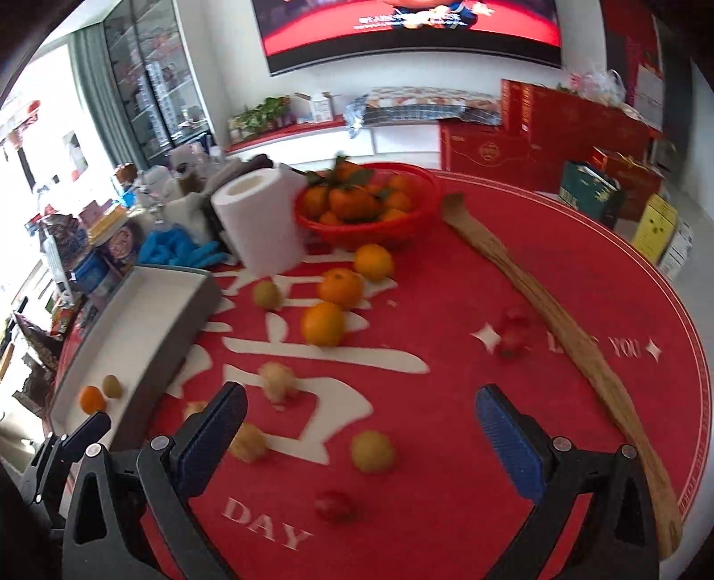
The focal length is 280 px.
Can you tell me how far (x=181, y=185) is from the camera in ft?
0.885

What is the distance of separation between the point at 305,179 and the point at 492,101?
1.457 m

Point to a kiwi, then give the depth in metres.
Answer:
(372, 451), 0.141 metres

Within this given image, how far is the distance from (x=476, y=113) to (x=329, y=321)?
4.969ft

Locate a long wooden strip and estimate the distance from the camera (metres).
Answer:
(557,312), 0.193 metres

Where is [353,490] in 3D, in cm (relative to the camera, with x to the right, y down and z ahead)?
(-0.4, 11.7, 14.5)

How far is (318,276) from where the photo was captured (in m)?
0.280

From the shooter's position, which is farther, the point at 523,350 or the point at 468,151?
the point at 468,151

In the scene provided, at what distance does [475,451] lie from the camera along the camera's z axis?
148mm

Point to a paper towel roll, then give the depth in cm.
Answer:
(258, 223), 24.7 cm

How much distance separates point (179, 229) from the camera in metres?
0.311

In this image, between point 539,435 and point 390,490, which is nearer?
point 539,435

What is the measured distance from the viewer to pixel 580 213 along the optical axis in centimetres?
29.6

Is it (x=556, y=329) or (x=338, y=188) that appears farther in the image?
(x=338, y=188)

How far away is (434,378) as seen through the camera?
0.189m

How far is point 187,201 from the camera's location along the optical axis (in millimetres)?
279

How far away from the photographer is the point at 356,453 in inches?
5.68

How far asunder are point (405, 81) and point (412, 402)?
1.846 meters

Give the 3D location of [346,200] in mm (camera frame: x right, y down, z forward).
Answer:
(-13, -102, 257)

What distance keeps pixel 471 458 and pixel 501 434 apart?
0.086 m

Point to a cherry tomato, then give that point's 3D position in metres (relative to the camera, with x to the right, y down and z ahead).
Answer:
(334,504), at (-0.014, 0.113, 0.126)
